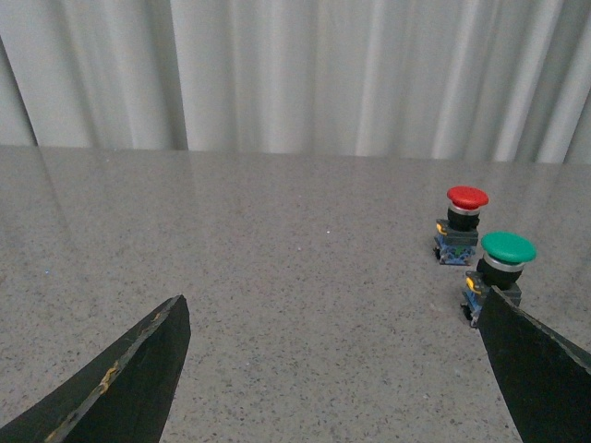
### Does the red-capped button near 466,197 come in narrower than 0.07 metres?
Yes.

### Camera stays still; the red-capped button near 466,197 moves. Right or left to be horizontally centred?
Left.

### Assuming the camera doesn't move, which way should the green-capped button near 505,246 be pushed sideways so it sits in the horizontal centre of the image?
Left.

